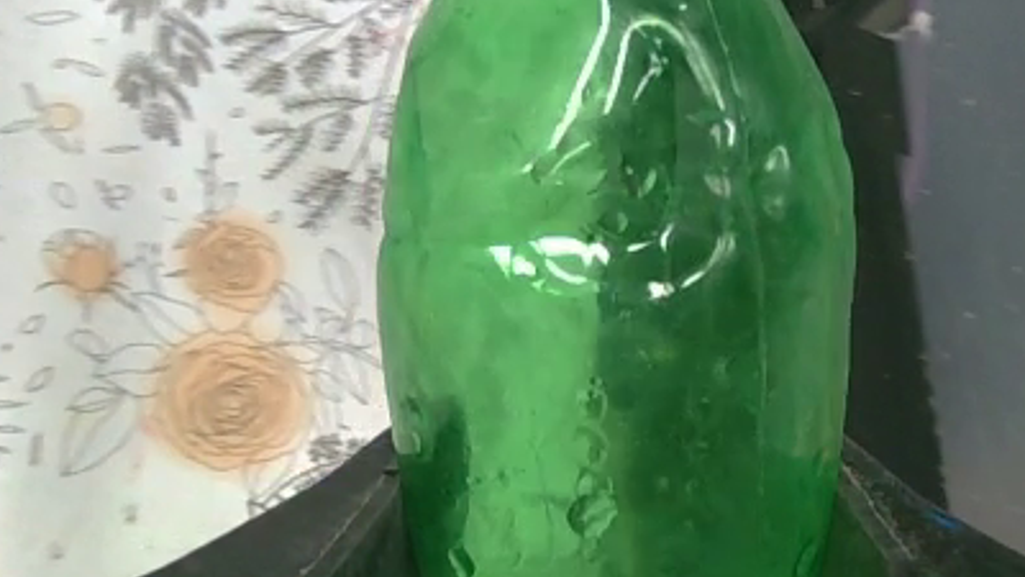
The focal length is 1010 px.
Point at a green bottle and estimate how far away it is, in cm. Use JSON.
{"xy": [616, 257], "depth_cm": 9.5}
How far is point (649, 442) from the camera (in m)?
0.10
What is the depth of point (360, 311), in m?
0.30
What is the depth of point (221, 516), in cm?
26.5
